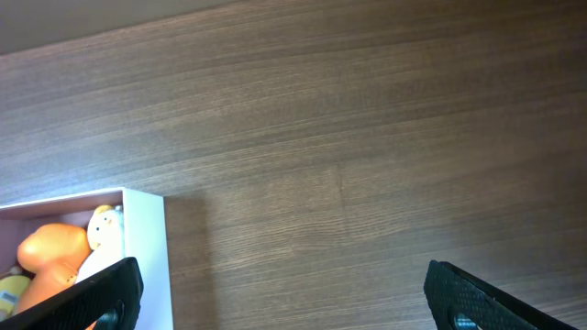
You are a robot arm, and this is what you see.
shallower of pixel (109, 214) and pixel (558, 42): Pixel (109, 214)
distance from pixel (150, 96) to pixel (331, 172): 28.2 centimeters
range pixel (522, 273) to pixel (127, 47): 62.4 centimeters
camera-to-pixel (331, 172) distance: 39.5 centimeters
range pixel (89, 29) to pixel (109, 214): 29.2 centimeters
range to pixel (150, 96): 43.0 centimeters
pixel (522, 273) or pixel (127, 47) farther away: Pixel (127, 47)
